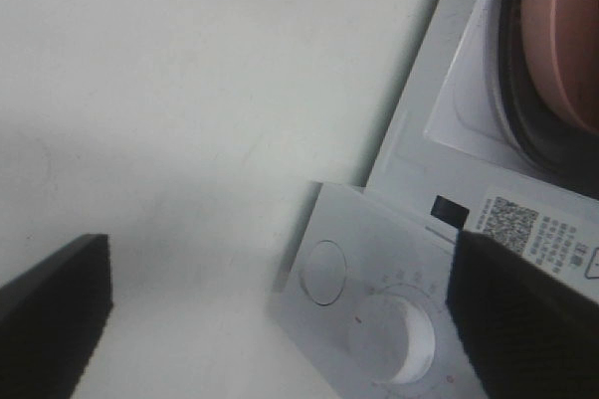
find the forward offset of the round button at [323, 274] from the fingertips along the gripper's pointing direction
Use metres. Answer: 0.139 metres.
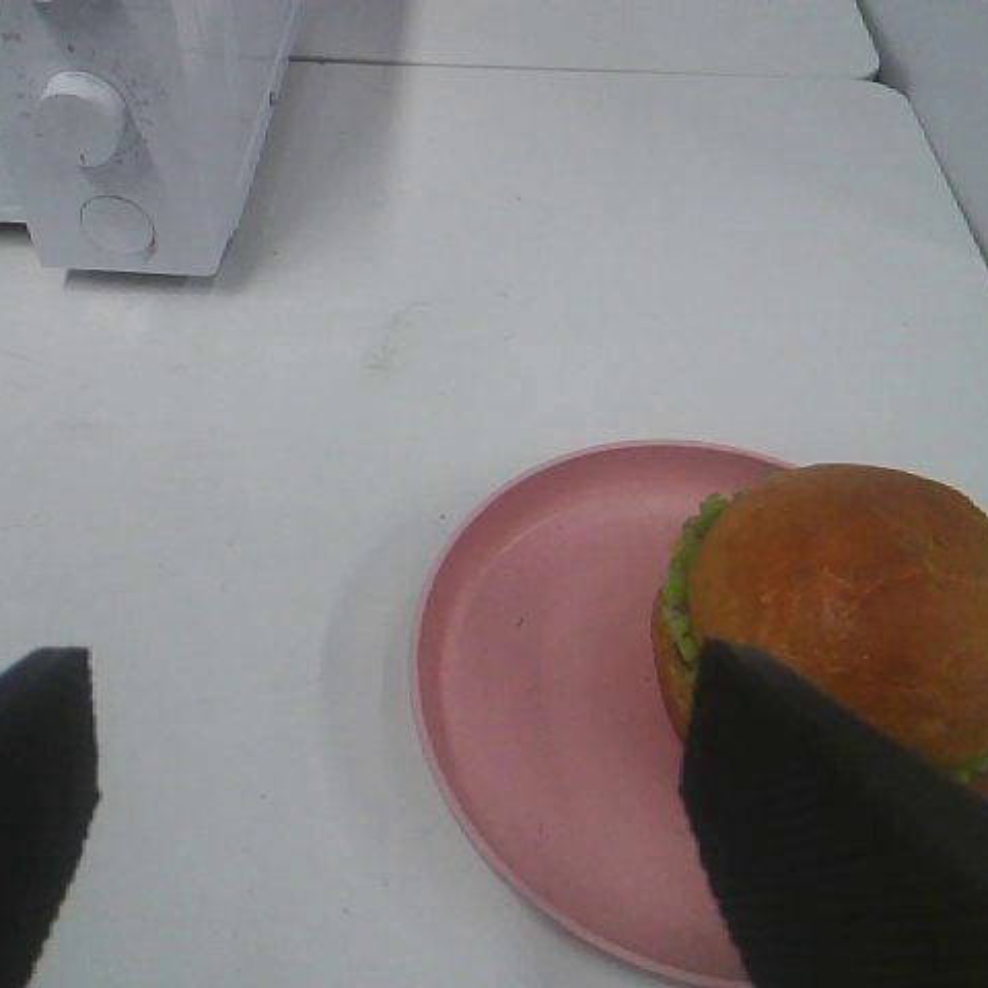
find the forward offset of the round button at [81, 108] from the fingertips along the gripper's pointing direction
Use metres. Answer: 0.362 metres.
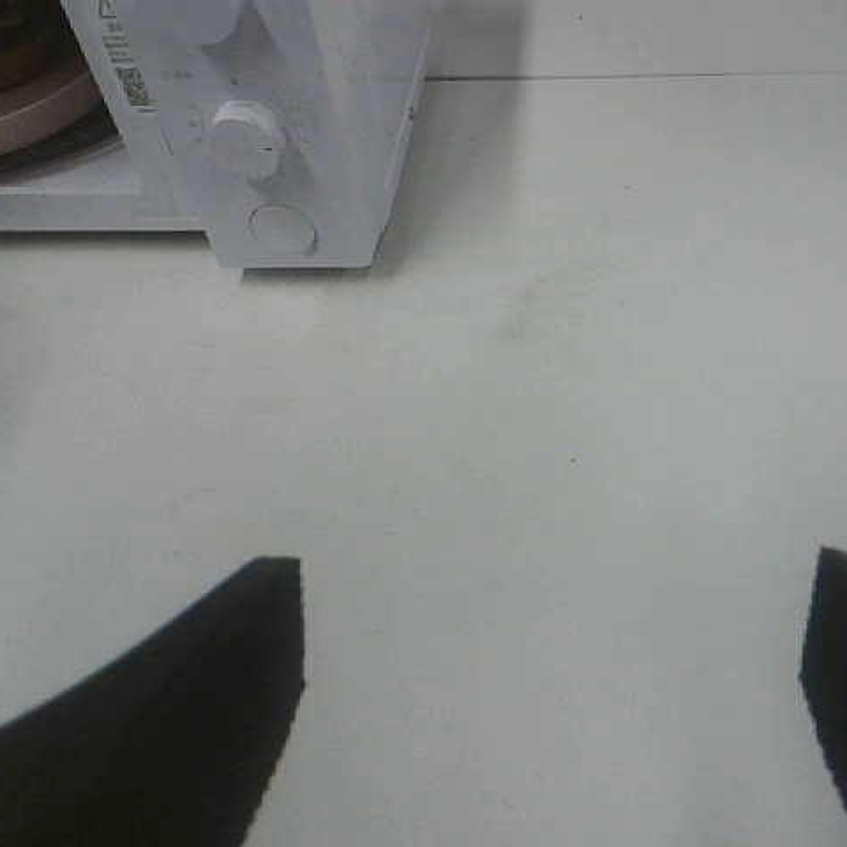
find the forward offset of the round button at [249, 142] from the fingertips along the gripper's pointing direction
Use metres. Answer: 0.363 metres.
